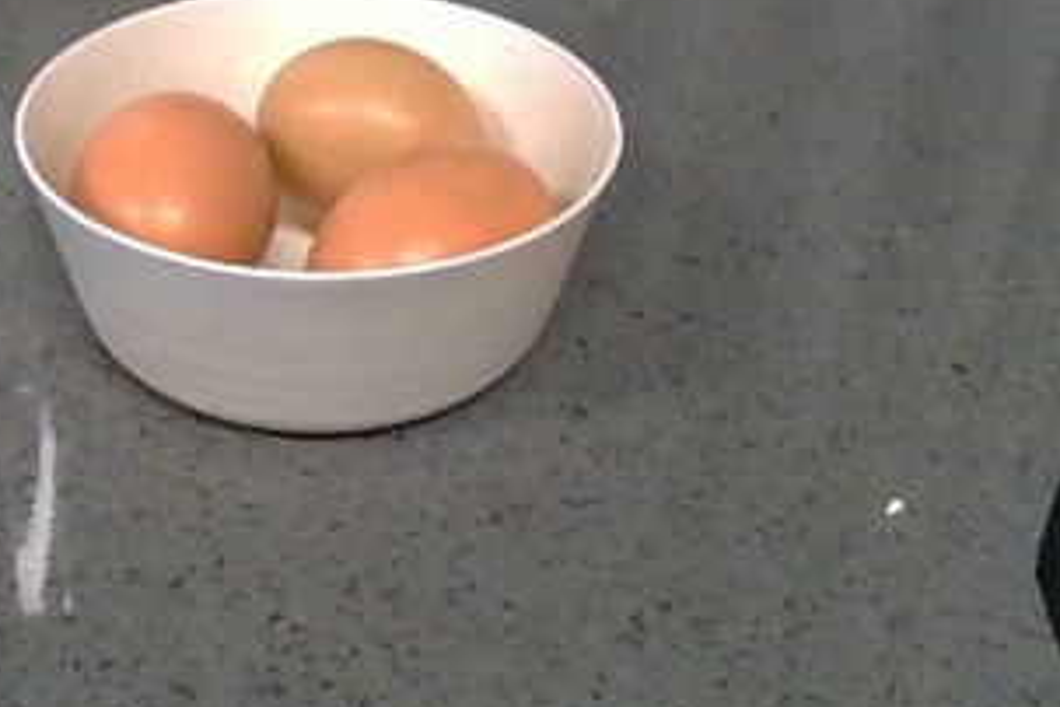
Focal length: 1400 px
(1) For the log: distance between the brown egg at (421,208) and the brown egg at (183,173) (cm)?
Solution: about 4.8 cm
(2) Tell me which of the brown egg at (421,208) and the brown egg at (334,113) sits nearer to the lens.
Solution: the brown egg at (421,208)
